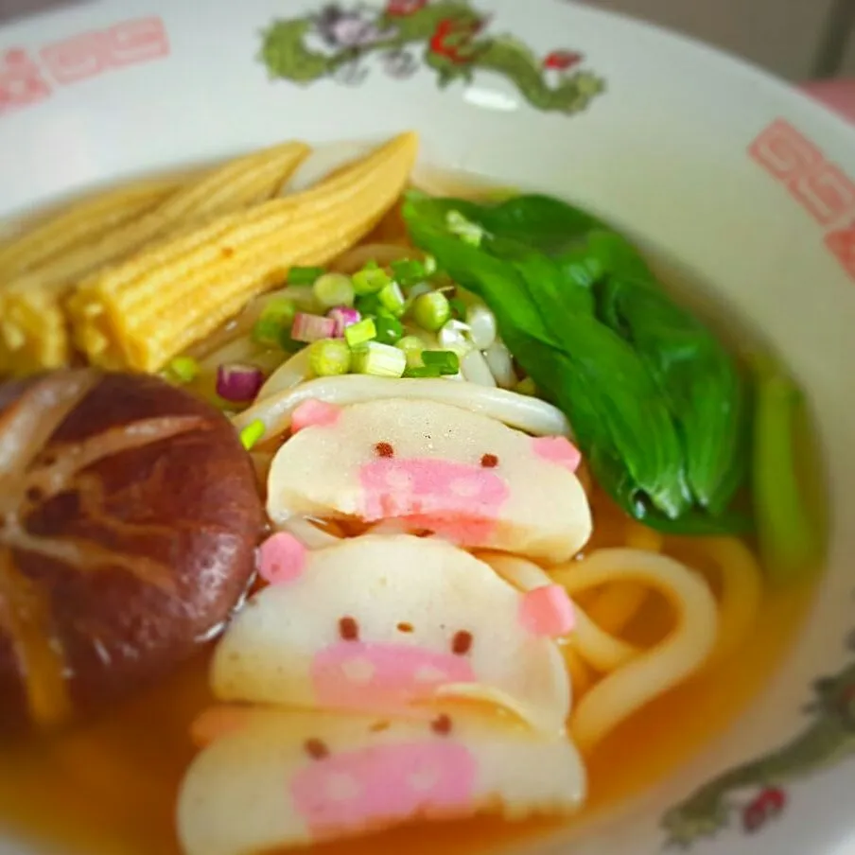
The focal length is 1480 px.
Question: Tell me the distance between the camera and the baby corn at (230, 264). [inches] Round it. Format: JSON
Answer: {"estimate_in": 8}

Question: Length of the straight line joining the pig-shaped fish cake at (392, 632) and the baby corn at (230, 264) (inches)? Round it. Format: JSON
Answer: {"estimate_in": 2}

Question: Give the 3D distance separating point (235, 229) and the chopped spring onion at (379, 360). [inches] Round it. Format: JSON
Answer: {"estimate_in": 1}

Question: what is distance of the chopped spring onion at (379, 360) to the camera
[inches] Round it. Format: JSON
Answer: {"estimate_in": 8}

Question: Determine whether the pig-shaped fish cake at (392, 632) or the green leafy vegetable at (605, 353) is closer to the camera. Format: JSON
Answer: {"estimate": "pig-shaped fish cake"}

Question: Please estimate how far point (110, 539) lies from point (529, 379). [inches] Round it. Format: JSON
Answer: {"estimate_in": 3}

